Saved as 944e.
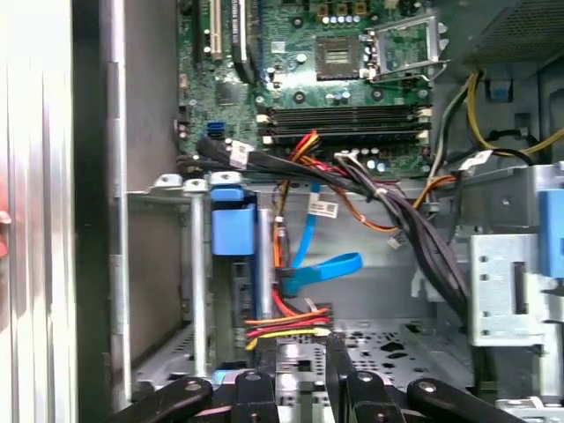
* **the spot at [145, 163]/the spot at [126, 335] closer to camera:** the spot at [126, 335]
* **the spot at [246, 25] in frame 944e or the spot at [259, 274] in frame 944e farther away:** the spot at [246, 25] in frame 944e
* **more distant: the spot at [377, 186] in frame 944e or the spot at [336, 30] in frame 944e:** the spot at [336, 30] in frame 944e
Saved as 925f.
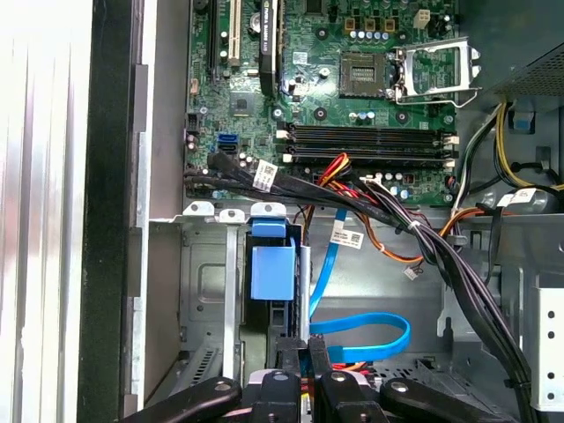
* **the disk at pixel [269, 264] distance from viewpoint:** 17.1cm
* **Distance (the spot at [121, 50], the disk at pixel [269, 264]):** 12.0cm
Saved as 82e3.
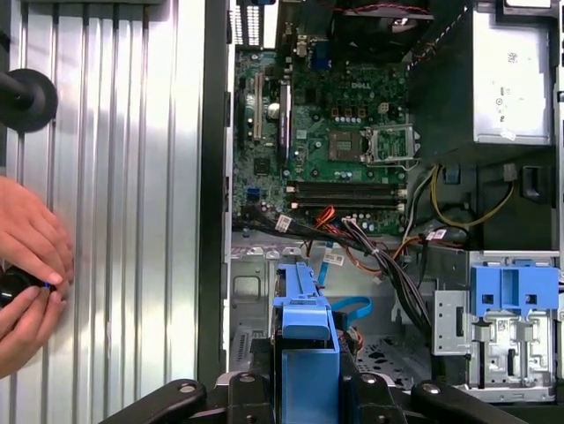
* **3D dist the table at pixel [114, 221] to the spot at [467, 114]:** 44.0cm
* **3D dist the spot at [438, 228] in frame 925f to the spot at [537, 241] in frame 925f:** 10.6cm
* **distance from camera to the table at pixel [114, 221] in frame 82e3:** 46.7cm
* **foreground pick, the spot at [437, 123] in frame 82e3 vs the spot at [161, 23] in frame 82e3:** the spot at [437, 123] in frame 82e3
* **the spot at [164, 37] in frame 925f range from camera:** 25.7cm
